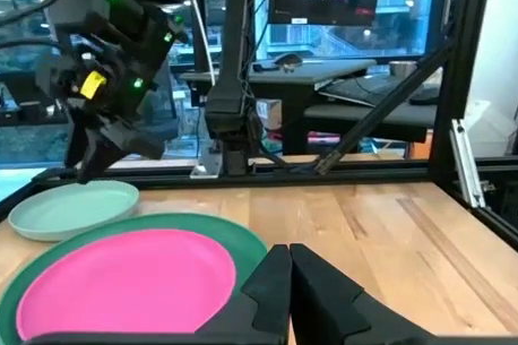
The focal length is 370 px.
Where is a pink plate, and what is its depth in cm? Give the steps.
Pixel: (147, 281)
Opposite edges: (28, 287), (235, 277)
Size in pixels = √((235 − 28)² + (287 − 277)²) = 207 px
Actual size ≈ 19.6 cm
Depth = focal length × actual size / size in pixels = 370 × 19.6 / 207 = 35.0 cm
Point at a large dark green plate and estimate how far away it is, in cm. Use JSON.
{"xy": [240, 241], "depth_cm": 41.8}
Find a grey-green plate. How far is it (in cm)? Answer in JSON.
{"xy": [71, 208], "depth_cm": 57.2}
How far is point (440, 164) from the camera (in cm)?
61.5
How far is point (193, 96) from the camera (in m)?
1.12
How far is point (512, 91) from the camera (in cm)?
294.8
